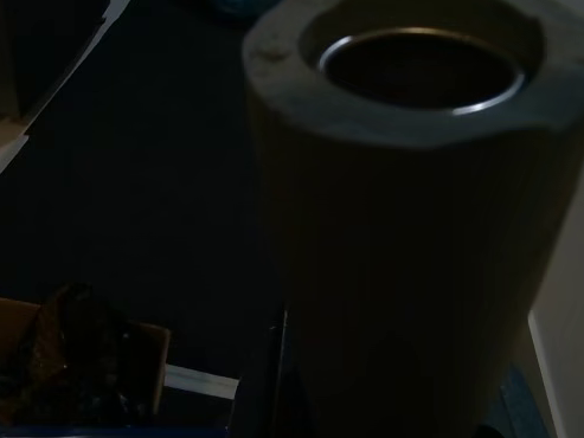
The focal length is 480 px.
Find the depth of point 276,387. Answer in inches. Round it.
From where the picture was taken, point 276,387 is about 3 inches away.
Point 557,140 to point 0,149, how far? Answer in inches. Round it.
Straight-line distance, point 557,140 to point 0,149: 43 inches.
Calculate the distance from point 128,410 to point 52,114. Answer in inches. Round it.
From point 128,410 to point 52,114 it is 29 inches.
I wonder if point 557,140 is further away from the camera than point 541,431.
Nope
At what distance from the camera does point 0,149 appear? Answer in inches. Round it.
In this image, the depth of point 0,149 is roughly 38 inches.
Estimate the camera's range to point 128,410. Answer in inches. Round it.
In this image, the depth of point 128,410 is roughly 22 inches.
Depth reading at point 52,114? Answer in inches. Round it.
Point 52,114 has a depth from the camera of 42 inches.
